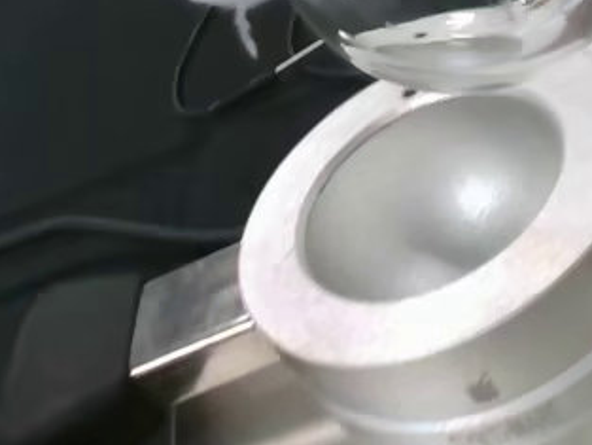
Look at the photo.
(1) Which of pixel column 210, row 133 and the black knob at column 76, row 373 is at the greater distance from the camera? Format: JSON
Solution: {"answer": "pixel column 210, row 133"}
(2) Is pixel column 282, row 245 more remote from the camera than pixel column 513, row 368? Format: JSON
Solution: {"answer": true}
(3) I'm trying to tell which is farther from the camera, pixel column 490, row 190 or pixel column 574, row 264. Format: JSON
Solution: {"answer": "pixel column 490, row 190"}
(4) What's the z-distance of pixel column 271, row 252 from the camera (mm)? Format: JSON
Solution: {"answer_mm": 215}
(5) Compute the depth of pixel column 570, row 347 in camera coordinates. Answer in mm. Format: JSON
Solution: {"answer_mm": 183}
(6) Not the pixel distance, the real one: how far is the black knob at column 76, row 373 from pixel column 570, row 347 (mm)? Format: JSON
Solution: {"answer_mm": 97}
